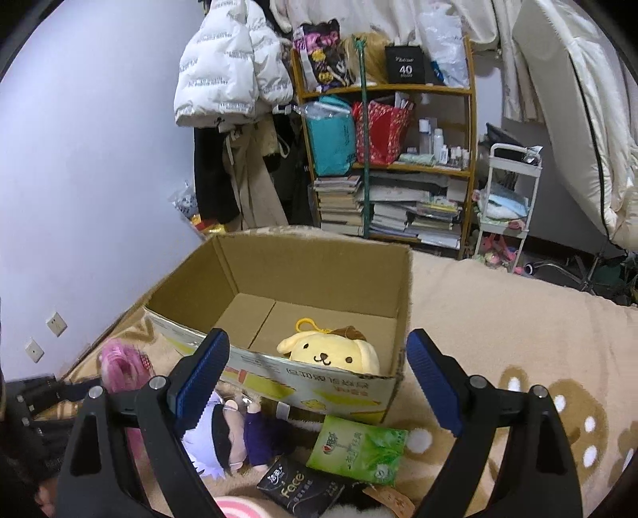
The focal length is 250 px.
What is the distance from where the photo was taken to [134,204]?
0.885 meters

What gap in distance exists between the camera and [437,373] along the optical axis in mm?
75

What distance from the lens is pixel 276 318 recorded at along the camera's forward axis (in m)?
0.328

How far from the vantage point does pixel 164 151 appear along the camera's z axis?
932 millimetres

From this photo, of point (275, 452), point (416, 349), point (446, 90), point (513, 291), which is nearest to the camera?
point (416, 349)

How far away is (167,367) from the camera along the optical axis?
278 mm

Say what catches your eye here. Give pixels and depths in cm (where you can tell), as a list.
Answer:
- cream recliner [590, 120]
- crowded wooden shelf [415, 168]: 86.2 cm
- pink-and-white swirl cushion [239, 508]
- patterned rug [518, 319]: 25.9 cm
- green tissue pack [359, 444]: 16.3 cm
- yellow dog plush [329, 353]: 22.1 cm

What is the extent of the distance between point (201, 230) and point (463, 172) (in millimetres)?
1193

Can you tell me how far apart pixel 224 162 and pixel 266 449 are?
105.6cm

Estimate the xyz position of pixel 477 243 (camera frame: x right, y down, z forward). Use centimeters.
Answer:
(58.9, -7.7, 76.9)

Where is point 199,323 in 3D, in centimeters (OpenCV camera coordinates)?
(-15.9, 7.9, 29.7)

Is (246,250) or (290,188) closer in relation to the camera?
(246,250)

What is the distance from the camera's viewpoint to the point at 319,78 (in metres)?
0.780

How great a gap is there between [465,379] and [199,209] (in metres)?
1.184

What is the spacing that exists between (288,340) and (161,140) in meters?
1.185

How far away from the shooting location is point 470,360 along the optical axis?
0.235m

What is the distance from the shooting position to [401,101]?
0.741m

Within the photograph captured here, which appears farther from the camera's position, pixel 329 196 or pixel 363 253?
pixel 329 196
